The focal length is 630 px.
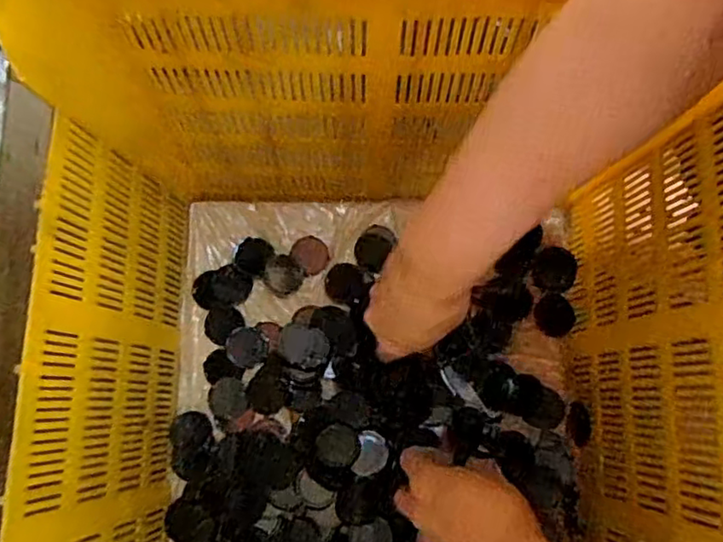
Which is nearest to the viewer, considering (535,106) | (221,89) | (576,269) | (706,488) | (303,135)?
(535,106)

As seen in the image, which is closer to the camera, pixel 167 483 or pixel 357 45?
pixel 357 45

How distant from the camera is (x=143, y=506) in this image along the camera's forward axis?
470 mm

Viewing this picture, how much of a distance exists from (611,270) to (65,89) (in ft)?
1.292

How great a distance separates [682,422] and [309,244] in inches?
12.59

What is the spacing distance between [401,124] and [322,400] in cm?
23.4

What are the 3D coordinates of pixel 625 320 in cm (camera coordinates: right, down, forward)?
(18.8, 3.6, 45.0)

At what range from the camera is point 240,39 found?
37.4cm

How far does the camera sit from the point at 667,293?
0.404 metres

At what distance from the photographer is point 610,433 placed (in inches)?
18.34

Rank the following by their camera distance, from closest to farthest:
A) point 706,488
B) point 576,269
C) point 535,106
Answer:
point 535,106 < point 706,488 < point 576,269

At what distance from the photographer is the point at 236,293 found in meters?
0.550

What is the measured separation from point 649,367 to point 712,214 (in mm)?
111

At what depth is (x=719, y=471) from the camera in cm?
34.9

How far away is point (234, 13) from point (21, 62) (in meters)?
0.119

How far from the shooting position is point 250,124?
460mm

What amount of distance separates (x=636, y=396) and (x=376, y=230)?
24.4 centimetres

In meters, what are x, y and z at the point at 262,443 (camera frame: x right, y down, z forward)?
(-0.083, 0.144, 0.522)

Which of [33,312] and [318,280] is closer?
[33,312]

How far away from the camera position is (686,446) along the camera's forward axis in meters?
0.376

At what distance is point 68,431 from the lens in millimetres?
389

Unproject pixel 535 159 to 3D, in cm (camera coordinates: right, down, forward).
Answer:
(8.8, -5.6, 31.9)

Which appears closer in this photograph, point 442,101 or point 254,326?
point 442,101
